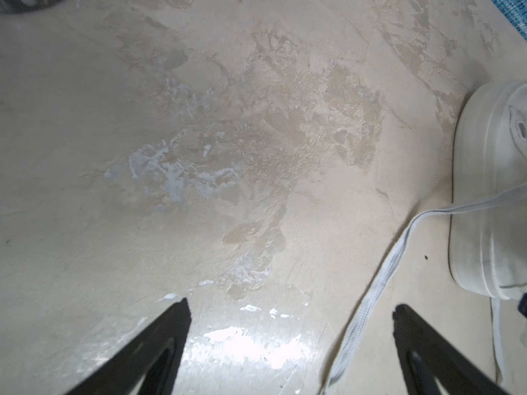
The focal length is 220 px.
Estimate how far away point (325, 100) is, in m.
0.198
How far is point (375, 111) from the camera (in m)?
0.224
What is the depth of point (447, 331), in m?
0.263
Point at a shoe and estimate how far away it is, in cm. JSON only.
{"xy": [499, 266], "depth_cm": 23.0}
